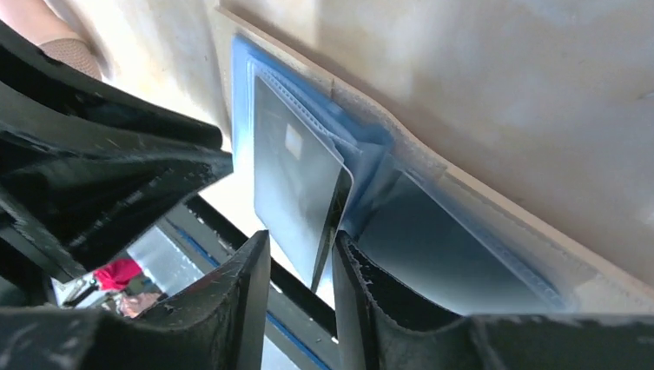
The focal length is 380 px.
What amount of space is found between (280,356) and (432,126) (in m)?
0.341

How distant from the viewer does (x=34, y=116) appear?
10.2 cm

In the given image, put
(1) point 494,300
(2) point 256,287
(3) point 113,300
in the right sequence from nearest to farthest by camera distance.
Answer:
(2) point 256,287
(1) point 494,300
(3) point 113,300

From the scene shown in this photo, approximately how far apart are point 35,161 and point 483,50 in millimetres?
130

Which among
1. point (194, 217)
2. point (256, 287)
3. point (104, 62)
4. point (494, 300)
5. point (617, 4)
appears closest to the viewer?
point (617, 4)

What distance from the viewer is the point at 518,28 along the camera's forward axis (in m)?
0.078

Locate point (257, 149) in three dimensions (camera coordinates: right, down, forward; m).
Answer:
(-0.029, -0.015, 0.154)

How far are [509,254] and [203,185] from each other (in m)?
0.131

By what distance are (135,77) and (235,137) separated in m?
0.117

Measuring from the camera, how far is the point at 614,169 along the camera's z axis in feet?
0.267

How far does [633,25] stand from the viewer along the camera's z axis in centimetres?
6.6

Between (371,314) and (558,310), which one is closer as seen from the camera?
(371,314)

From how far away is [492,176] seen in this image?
10.2cm

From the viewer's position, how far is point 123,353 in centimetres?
3.4

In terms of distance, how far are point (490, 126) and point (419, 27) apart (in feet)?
0.098

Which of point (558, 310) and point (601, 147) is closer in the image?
point (601, 147)

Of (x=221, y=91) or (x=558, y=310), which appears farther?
(x=221, y=91)

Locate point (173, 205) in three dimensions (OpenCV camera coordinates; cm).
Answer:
(-7.1, 0.9, 16.9)

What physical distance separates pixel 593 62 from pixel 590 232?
0.138 feet

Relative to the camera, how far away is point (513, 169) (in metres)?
0.097

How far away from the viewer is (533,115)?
0.282 ft

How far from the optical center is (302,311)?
271mm

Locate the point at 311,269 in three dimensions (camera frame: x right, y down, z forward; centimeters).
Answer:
(-0.7, 3.7, 16.6)
